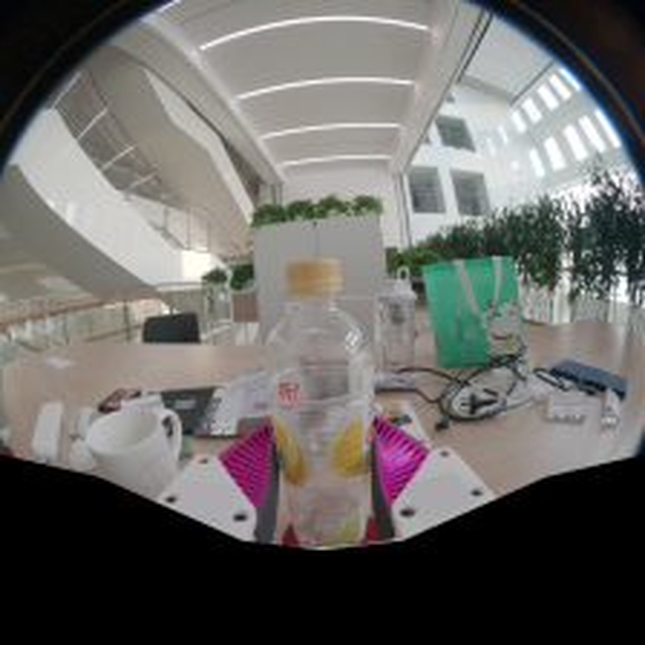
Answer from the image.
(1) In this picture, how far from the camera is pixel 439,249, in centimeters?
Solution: Roughly 447.8 cm from the viewpoint.
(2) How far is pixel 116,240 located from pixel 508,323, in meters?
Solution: Around 4.705 m, point to point.
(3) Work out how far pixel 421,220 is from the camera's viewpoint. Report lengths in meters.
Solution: Around 6.417 m.
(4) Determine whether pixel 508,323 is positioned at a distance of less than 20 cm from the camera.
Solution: No
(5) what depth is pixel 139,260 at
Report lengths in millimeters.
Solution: Approximately 3416 mm.
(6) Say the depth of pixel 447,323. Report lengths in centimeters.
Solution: I'd say 54.2 cm.
